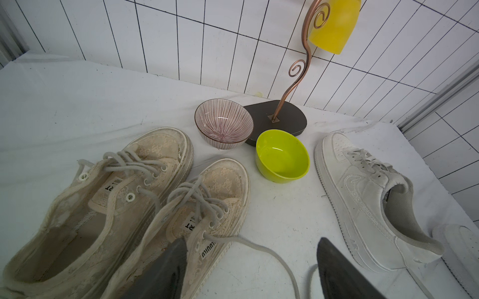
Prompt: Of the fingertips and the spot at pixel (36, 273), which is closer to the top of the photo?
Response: The fingertips are nearer the top of the photo than the spot at pixel (36, 273).

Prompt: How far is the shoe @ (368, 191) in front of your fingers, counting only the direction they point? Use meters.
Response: 0.159 meters ahead.

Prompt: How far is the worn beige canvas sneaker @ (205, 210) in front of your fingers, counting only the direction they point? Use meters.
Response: 0.084 meters ahead.

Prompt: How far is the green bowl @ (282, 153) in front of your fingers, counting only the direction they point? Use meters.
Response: 0.272 meters ahead.

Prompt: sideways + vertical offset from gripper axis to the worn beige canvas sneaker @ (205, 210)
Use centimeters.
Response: Go 4.8 centimeters left and 6.1 centimeters down.

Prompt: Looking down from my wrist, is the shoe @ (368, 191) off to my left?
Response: No

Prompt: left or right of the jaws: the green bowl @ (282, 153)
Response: I'd say right.

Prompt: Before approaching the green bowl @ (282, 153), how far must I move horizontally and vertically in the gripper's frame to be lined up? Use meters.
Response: The gripper should go 0.080 meters right and 0.089 meters down.

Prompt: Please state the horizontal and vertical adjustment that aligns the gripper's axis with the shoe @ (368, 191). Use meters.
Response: To center the shoe @ (368, 191) on the tool axis, the gripper moves 0.204 meters right and 0.097 meters down.

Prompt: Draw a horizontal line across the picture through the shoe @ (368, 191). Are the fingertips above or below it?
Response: The fingertips appear below the shoe @ (368, 191) in the picture.

